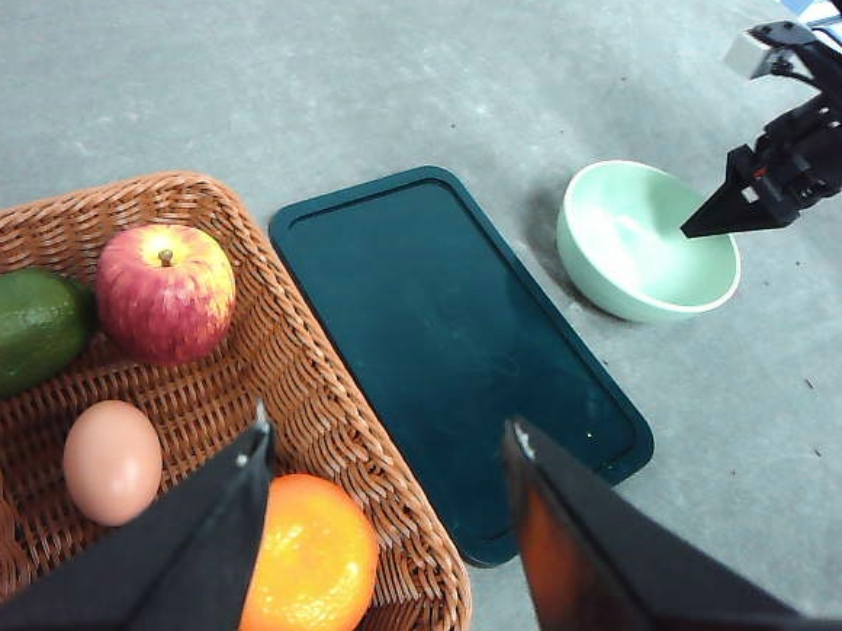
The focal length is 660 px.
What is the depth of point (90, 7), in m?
0.552
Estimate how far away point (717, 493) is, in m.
0.435
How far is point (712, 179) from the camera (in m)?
0.630
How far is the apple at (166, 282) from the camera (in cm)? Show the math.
Physical size ≈ 7.5 cm
Endpoints: (159, 363), (172, 224)
Size in the image = √((172 − 159)² + (363 − 224)²) = 140 px
Depth = focal length × physical size ÷ size in the image = 660 × 7.5 ÷ 140 = 35.4 cm
